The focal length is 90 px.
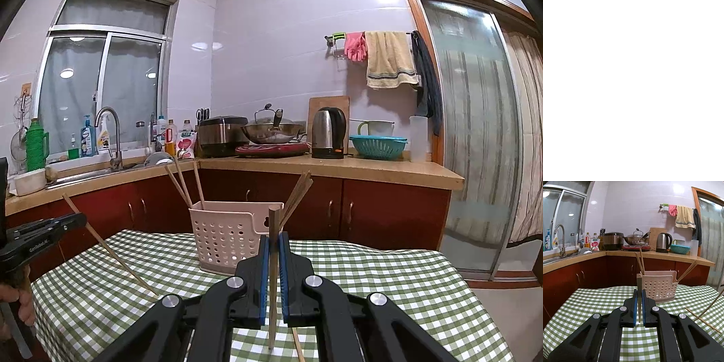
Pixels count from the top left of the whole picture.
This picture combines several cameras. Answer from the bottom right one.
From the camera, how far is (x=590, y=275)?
28.71 inches

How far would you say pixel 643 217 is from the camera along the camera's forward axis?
1.173 m

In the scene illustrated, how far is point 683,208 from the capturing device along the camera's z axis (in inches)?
32.59

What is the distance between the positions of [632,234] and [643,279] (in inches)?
28.42

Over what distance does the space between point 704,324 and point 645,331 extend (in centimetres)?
24.5

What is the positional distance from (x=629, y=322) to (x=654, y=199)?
157.3 centimetres

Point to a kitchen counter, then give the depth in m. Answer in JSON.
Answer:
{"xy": [653, 256], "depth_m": 0.729}

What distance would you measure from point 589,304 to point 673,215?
4.307 ft

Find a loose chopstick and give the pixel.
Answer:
(707,323)

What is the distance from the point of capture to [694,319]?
25.1cm

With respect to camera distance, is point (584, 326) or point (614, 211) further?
point (614, 211)

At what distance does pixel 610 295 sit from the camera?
0.451 metres

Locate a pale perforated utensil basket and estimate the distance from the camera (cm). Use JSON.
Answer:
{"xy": [660, 288], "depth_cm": 36.4}

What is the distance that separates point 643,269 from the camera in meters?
0.337

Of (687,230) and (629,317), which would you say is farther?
(687,230)

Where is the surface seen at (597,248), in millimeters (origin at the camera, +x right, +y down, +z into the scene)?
(-497, -310, 1063)

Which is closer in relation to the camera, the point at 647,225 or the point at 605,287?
the point at 605,287

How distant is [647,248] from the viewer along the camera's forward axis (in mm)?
964

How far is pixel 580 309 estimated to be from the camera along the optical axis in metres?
0.313

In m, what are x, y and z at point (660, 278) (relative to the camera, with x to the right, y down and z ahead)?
(0.111, 0.029, 0.346)
